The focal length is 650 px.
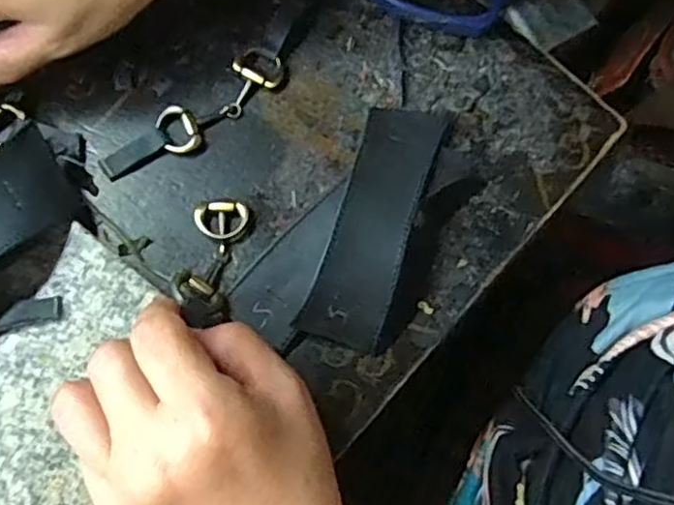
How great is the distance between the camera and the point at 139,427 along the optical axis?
0.218 meters

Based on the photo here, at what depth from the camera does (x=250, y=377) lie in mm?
246

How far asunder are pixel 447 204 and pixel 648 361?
0.128 metres

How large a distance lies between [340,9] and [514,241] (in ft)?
0.488

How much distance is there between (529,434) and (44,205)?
26.6cm

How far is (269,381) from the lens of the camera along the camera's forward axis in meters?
0.246

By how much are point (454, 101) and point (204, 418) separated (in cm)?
20.9

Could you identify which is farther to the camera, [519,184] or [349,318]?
[519,184]

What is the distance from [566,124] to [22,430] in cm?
29.4

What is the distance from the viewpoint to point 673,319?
1.188 ft

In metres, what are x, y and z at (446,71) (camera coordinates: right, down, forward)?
(0.054, -0.091, 0.342)

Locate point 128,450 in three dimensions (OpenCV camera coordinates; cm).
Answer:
(-7.2, 6.9, 21.7)

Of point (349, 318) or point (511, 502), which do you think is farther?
point (511, 502)

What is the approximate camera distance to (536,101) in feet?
1.128

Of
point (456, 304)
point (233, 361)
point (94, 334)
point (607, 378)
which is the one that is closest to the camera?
point (233, 361)

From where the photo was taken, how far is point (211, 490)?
21.7 centimetres

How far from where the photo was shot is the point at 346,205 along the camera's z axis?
290 millimetres

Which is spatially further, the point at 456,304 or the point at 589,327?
the point at 589,327

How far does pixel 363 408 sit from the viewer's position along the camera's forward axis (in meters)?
0.300

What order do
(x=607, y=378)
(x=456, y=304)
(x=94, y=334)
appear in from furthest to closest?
(x=607, y=378) > (x=456, y=304) > (x=94, y=334)

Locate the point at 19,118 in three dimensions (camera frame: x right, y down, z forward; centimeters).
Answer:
(-15.6, -6.6, 31.1)

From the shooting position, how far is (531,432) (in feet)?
1.143

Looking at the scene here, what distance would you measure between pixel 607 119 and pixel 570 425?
156mm
